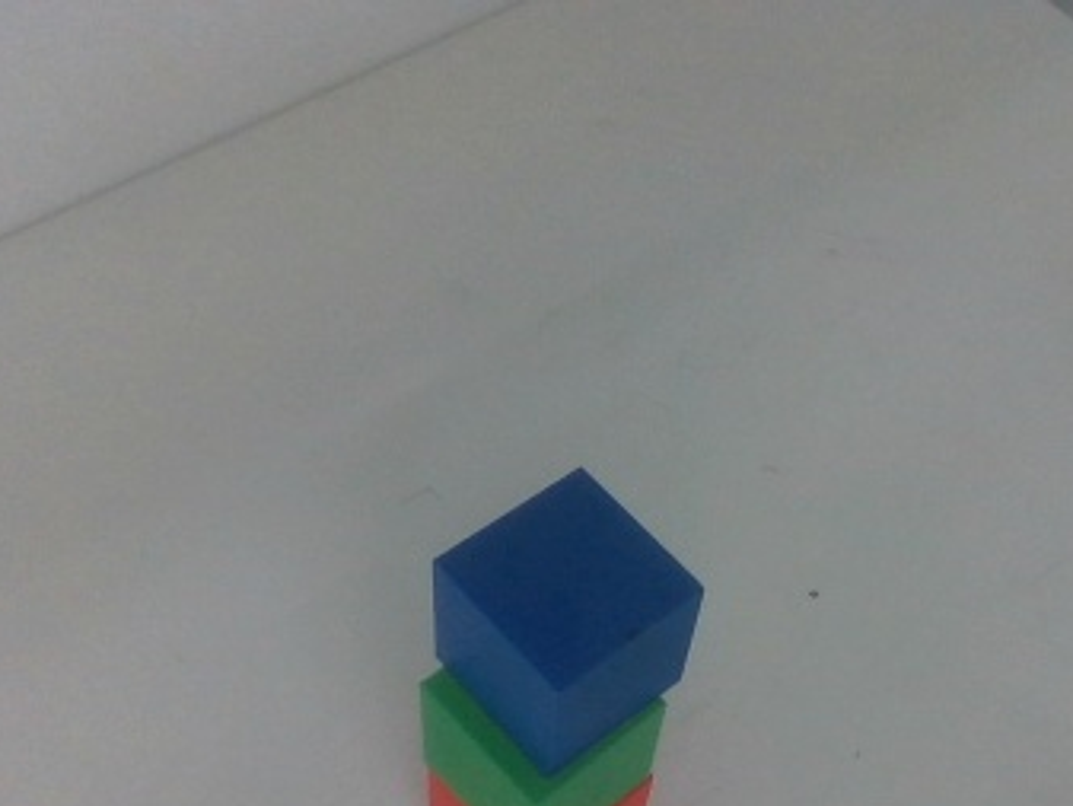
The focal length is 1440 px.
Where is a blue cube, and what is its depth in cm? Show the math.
Location: (565, 594)
Edges: (485, 528), (645, 706)
Span in the image = √((645 − 485)² + (706 − 528)²) = 239 px
True span ≈ 6.5 cm
Depth = focal length × true span / span in the image = 1440 × 6.5 / 239 = 39.2 cm
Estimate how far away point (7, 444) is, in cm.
57.9
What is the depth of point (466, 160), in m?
0.693
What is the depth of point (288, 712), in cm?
51.7
